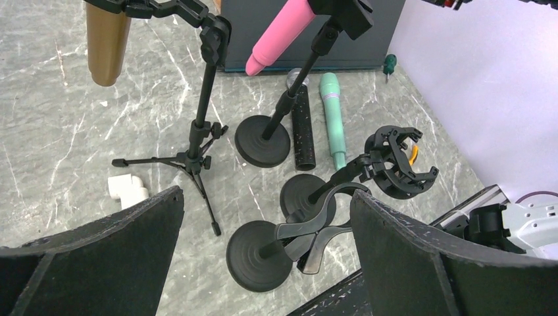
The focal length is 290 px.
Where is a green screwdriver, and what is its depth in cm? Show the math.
Position in the image: (390, 62)
Edge pixels: (388, 82), (391, 53)
Size in the image = √((391 - 388)² + (82 - 53)²) = 29 px
Real size ≈ 8.0 cm
Depth = focal length · real size / size in the image = 290 · 8.0 / 29 = 80.0 cm
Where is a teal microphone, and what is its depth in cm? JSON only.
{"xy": [330, 90], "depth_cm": 64.2}
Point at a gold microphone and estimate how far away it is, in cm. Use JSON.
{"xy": [107, 24], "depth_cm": 23.6}
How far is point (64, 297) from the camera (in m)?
0.066
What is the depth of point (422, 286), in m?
0.076
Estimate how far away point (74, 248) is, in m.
0.070
